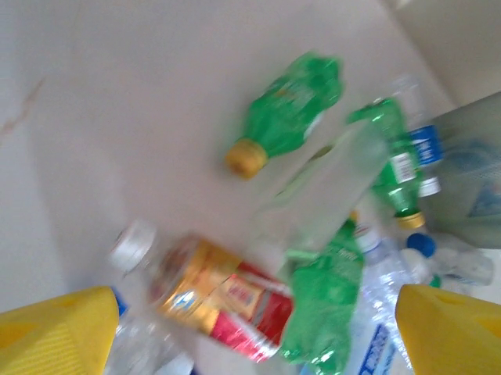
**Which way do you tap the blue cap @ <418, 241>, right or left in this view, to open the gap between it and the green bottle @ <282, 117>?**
right

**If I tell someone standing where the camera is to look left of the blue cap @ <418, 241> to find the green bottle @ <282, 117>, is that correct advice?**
yes

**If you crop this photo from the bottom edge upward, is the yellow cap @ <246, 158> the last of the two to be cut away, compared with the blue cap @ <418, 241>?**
yes

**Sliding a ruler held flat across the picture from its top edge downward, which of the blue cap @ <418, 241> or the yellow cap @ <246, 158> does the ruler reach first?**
the yellow cap

